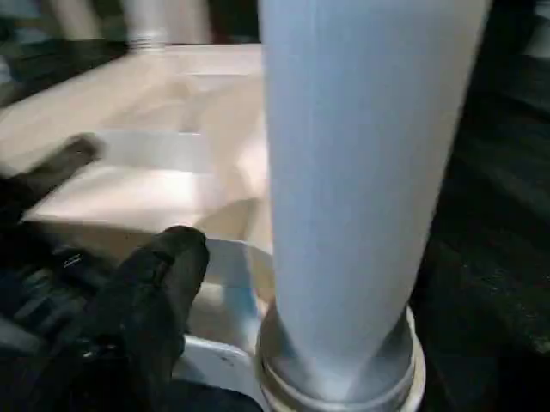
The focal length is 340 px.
camera range to the spot at [520, 35] - 54 cm
